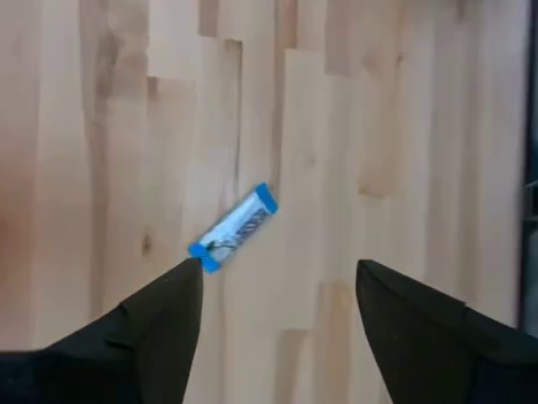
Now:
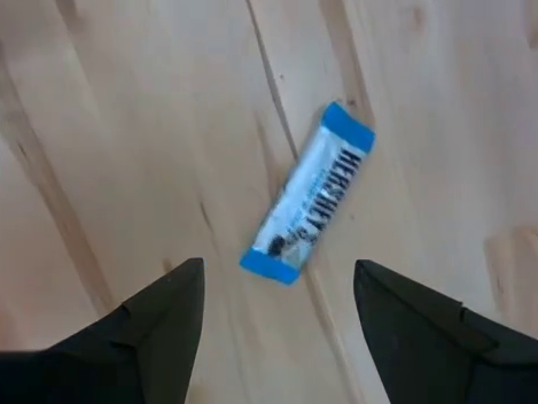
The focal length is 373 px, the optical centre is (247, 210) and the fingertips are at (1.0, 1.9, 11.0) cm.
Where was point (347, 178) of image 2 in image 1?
[258, 222]
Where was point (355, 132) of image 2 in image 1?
[269, 202]
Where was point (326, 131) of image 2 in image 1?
[256, 195]
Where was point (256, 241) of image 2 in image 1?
[202, 239]
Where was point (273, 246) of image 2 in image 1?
[210, 245]
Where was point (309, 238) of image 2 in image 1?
[231, 247]
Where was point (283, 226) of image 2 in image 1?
[219, 236]
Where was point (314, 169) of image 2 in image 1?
[244, 212]
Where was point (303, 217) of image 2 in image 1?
[231, 235]
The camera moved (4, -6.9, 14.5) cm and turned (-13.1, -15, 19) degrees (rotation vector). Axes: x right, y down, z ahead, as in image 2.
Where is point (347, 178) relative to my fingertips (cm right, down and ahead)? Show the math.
In image 1: (258, 222)
Lens distortion: small
With the camera's turn undone = (258, 222) rotated by (13.1, 15, -19) degrees = (348, 114)
Shift in y = 114 - 178 = -64 px
Pixels from centre = 114 - 210 = -96 px
Depth = (focal length · move down - pixels from centre · move ahead) / shift = (373 · (-6.9) - (-96) · 14.5) / (-64) = (-2573.7 - (-1392)) / (-64) = -1181.7 / (-64) = 18.5 cm
Right of the camera = (x - centre x) · depth / focal length = (347 - 247) · 18.5 / 373 = 5.0 cm
Down from the camera = (y - centre y) · depth / focal length = (178 - 210) · 18.5 / 373 = -1.6 cm
Offset = (right, down, depth) - fingertips = (5.0, -1.6, 18.5) - (1.0, 1.9, 11.0) = (4.0, -3.5, 7.5) cm
Between the fingers? no
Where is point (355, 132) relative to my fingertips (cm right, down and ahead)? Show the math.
In image 1: (269, 202)
Lens distortion: small
With the camera's turn undone = (269, 202) rotated by (13.1, 15, -19) degrees = (353, 89)
Shift in y = 89 - 132 = -43 px
Pixels from centre = 89 - 210 = -121 px
Depth = (focal length · move down - pixels from centre · move ahead) / shift = (373 · (-6.9) - (-121) · 14.5) / (-43) = (-2573.7 - (-1754.5)) / (-43) = -819.2 / (-43) = 19.1 cm
Right of the camera = (x - centre x) · depth / focal length = (355 - 247) · 19.1 / 373 = 5.5 cm
Down from the camera = (y - centre y) · depth / focal length = (132 - 210) · 19.1 / 373 = -4.0 cm
Offset = (right, down, depth) - fingertips = (5.5, -4.0, 19.1) - (1.0, 1.9, 11.0) = (4.5, -5.9, 8.1) cm
Between the fingers? no
